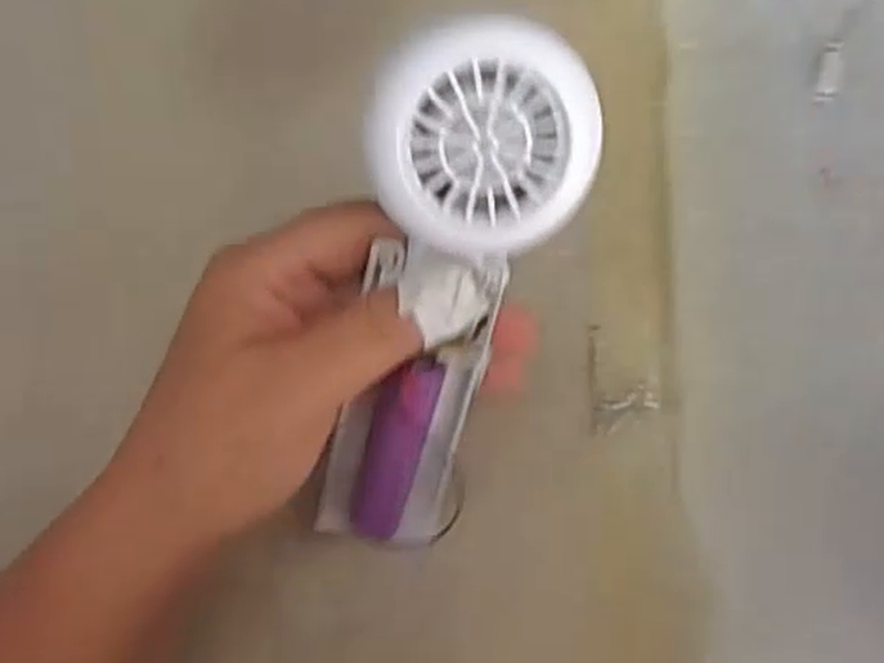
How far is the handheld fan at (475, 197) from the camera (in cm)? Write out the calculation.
Edge pixels: (495, 16), (429, 544)
True size: about 14.8 cm
Size in the image = sqrt((495 - 429)^2 + (544 - 16)^2) = 532 px
Focal length: about 970 px
Depth = focal length * true size / size in the image = 970 * 14.8 / 532 = 27.0 cm
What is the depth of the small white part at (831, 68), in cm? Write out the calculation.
Edge pixels: (835, 41), (826, 101)
True size: about 2.3 cm
Size in the image = sqrt((835 - 826)^2 + (101 - 41)^2) = 61 px
Depth = focal length * true size / size in the image = 970 * 2.3 / 61 = 36.6 cm
